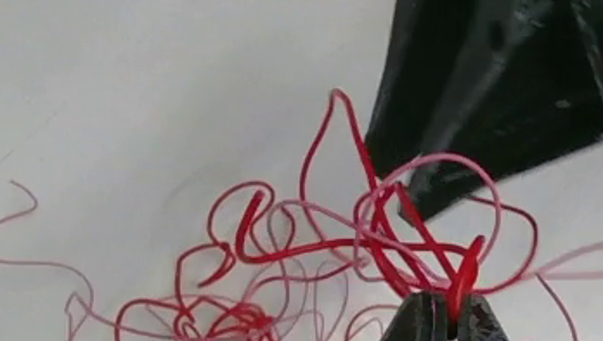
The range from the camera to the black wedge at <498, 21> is 213 mm.
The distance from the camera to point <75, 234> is 467 mm.
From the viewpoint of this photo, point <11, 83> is 492 mm away.
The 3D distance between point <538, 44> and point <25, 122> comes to 351 mm.
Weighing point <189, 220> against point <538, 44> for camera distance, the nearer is point <538, 44>.
